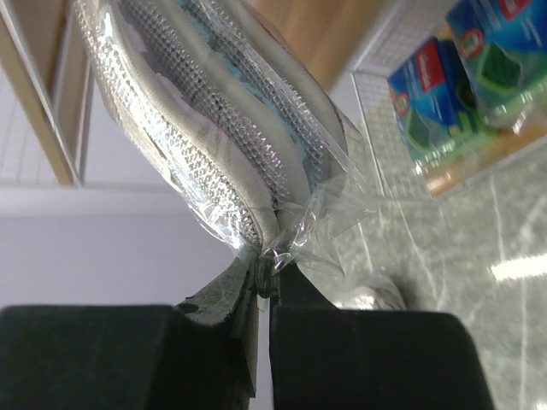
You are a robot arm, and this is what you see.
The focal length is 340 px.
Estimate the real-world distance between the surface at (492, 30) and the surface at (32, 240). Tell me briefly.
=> Somewhere around 104.3 centimetres.
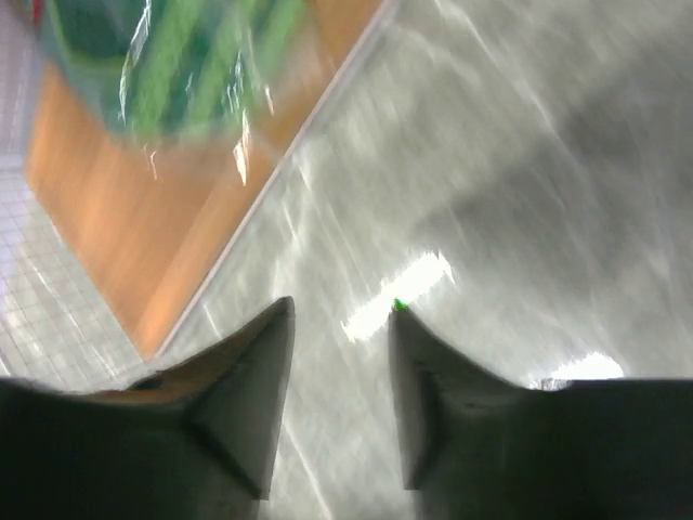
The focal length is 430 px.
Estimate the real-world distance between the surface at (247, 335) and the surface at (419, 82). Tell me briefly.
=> Somewhere around 12.0 centimetres.
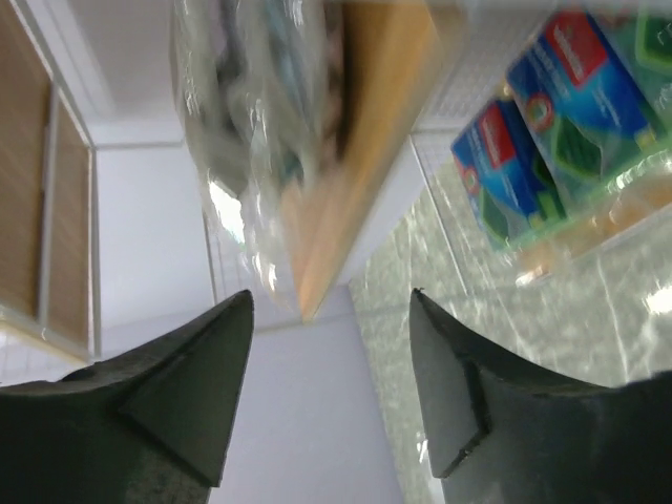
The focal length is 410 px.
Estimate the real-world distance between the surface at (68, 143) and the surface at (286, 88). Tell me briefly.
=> Somewhere around 26.6 centimetres.
